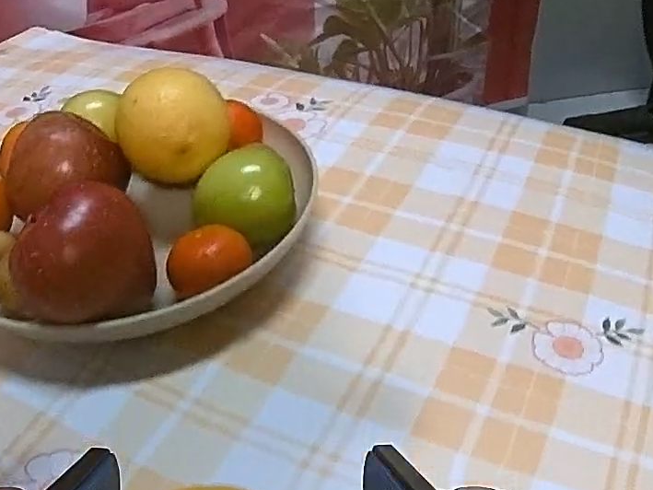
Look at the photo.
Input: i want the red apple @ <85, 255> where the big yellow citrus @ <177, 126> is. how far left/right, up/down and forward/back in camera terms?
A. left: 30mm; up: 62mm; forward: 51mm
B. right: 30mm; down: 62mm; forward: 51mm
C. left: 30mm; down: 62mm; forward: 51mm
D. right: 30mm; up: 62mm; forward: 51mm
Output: D
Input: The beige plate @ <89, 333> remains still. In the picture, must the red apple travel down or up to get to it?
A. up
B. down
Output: B
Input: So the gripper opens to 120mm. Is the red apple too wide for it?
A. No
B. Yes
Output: A
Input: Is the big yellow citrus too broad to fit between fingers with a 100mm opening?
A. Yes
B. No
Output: B
